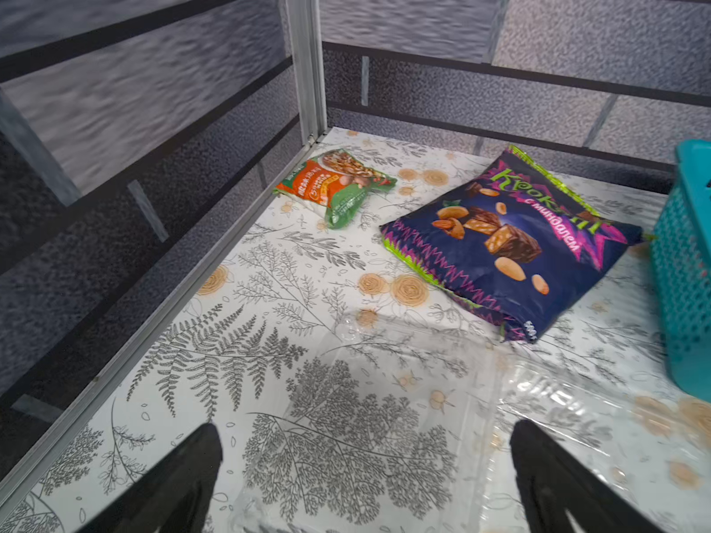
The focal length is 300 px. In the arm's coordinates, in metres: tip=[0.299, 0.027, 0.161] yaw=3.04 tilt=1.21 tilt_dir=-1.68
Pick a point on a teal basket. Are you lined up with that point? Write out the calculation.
Teal basket: pixel (702, 296)
Where the gripper would land, going straight down: (354, 499)
Error right in the picture ≈ 0.273 m
Error up in the picture ≈ 0.115 m
Picture right, in the arm's axes = (cos(yaw), sin(yaw)) = (cos(3.04), sin(3.04)) = (-0.995, 0.101)
Picture up, in the arm's axes = (-sin(yaw), cos(yaw)) = (-0.101, -0.995)
Move = error right × picture right + error up × picture up = 0.273 × (-0.995, 0.101) + 0.115 × (-0.101, -0.995) = (-0.283, -0.087) m
Target = tip + move = (0.299, 0.027) + (-0.283, -0.087) = (0.016, -0.060) m
Length of the move = √((-0.283)² + (-0.087)²) = 0.296 m
Lined up (within 0.02 m)? 0.296 ≥ 0.02, so no
